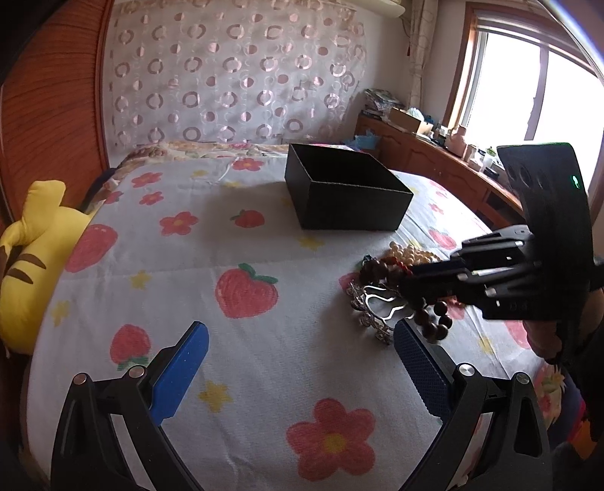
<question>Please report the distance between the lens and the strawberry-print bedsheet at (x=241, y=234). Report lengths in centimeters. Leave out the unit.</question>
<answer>23</answer>
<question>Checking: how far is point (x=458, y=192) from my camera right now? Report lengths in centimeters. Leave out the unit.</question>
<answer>120</answer>
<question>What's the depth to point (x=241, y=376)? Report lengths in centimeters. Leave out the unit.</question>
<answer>13</answer>
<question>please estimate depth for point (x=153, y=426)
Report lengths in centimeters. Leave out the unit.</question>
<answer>4</answer>
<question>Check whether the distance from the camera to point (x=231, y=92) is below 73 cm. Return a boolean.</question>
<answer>false</answer>
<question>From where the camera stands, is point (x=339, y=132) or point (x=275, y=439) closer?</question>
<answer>point (x=275, y=439)</answer>
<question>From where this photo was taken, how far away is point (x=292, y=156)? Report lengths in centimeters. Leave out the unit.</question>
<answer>27</answer>
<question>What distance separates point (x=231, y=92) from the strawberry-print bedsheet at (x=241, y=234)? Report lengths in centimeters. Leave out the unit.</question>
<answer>194</answer>
